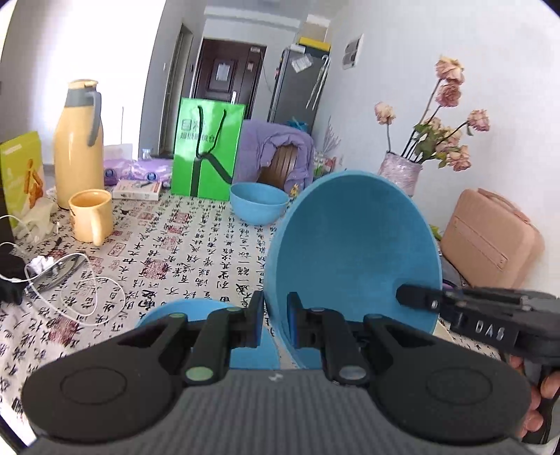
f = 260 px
Give the depth of the patterned tablecloth at x=196, y=259 relative to the camera. Report lengths in m. Number only.
Answer: 0.459
how far is it the yellow thermos at x=78, y=147 to the green bag at x=207, y=154
Report lengths in m. Number only.
Answer: 0.337
How long would a straight line from the pink case at x=490, y=238 to the patterned tablecloth at x=196, y=259 be? Report lengths in m. Number only.
Answer: 0.701
Which is farther out, the yellow mug at x=92, y=215 or the green bag at x=207, y=154?
Answer: green bag
the depth at the large blue bowl at x=350, y=245? Report lengths in m. Number only.
Answer: 0.199
